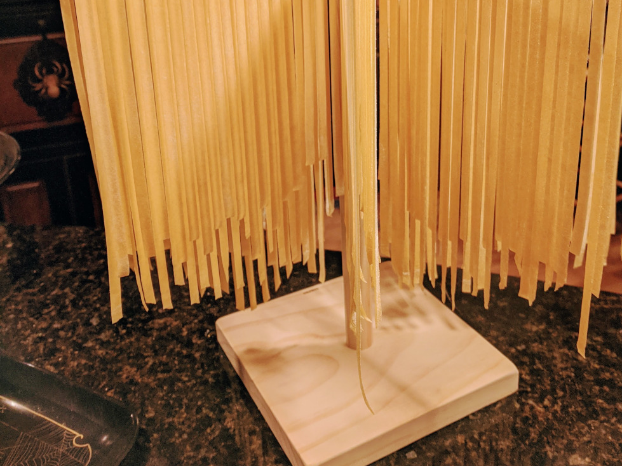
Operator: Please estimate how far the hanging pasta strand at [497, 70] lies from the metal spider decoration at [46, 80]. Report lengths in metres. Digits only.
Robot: 1.104
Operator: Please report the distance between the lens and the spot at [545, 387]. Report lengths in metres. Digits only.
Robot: 0.786
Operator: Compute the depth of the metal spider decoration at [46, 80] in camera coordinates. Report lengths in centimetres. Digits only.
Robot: 161.3
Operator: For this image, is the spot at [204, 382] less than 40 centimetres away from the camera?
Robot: Nope.
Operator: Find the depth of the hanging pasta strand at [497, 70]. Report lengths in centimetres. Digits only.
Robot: 67.0
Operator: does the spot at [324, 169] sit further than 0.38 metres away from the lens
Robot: Yep.
